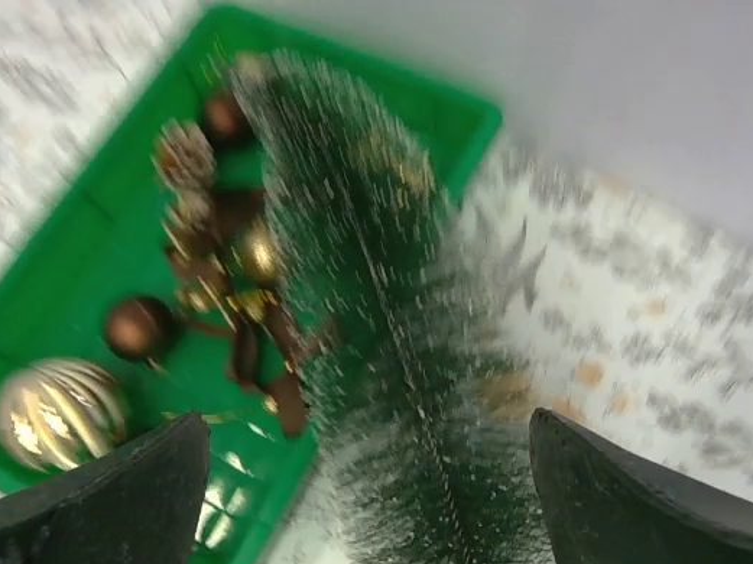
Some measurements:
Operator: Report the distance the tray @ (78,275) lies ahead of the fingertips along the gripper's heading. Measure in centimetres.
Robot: 23.1 centimetres ahead.
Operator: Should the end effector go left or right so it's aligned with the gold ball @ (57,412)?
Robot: Left.
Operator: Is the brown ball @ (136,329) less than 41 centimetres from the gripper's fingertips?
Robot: yes
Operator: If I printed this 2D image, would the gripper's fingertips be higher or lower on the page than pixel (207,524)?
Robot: The gripper's fingertips are higher in the 2D image.
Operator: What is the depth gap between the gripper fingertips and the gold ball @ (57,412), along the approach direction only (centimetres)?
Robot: Roughly 10.6 centimetres ahead of the tips.
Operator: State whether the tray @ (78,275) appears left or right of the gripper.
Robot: Left, that's it.
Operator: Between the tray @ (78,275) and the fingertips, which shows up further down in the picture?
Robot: In the picture, the fingertips appear further down.
